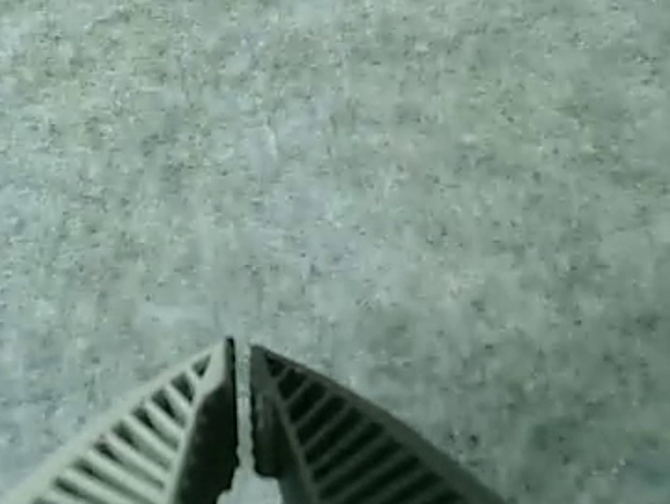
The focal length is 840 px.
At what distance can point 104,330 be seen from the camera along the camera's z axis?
7.30 inches

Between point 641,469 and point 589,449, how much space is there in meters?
0.011

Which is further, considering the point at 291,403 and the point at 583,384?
the point at 583,384

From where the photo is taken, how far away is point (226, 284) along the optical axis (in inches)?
7.40

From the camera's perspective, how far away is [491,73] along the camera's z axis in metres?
0.205

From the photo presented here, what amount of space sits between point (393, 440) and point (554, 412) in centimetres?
8.7

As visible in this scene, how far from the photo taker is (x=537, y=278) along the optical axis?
188 millimetres

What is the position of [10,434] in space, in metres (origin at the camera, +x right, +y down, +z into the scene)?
(-0.069, 0.039, 0.180)

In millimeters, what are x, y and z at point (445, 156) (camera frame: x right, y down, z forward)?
(26, -22, 198)

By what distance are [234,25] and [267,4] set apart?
0.033ft

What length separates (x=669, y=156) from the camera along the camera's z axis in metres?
0.197

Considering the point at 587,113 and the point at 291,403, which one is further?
the point at 587,113

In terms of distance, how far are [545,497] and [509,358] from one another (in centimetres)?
2.8

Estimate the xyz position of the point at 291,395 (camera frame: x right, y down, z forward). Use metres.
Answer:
(-0.006, 0.020, 0.116)

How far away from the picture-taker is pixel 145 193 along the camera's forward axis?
0.195 metres

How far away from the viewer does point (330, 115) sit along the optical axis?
0.661ft

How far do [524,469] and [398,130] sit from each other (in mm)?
81

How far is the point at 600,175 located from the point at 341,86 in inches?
2.54

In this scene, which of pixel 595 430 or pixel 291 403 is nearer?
pixel 291 403

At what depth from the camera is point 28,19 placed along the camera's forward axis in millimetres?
211

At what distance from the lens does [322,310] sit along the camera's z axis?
186 millimetres
